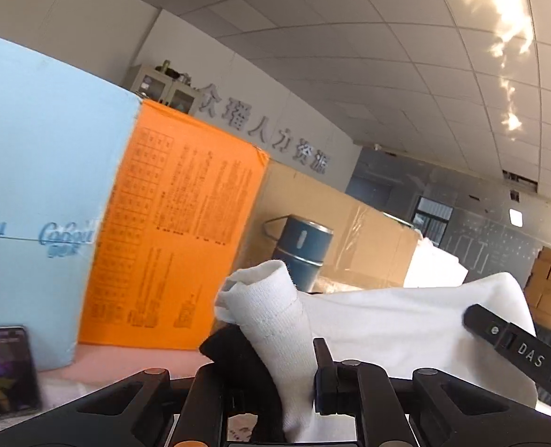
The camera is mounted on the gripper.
Let me check the distance from the dark blue flask at (303, 249) to the orange board at (181, 244). Measure in cm. Answer: 14.6
Out of the dark blue flask at (303, 249) and the blue foam board at (7, 202), which one is the farther away? Answer: dark blue flask
Which is more close to camera, the spot at pixel (516, 134) or the orange board at (181, 244)? Answer: orange board at (181, 244)
Report the depth value at the spot at pixel (455, 15). Measure in cm. Answer: 186.5
